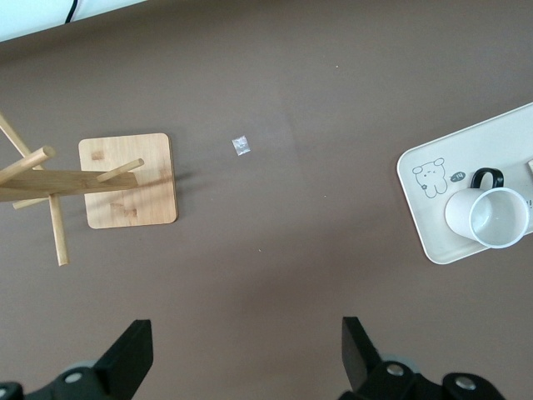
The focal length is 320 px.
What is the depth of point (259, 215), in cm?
58.1
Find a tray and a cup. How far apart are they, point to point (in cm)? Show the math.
Tray: pixel (437, 168), depth ≈ 57.3 cm
Cup: pixel (491, 217), depth ≈ 58.0 cm
Gap across the image ≈ 13.5 cm
Depth gap = 58.0 − 57.3 = 0.7 cm
Straight-line distance = √(gap across the image² + depth gap²) = √(13.5² + 0.7²) = 13.5 cm
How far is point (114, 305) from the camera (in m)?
0.59
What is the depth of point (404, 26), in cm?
55.5
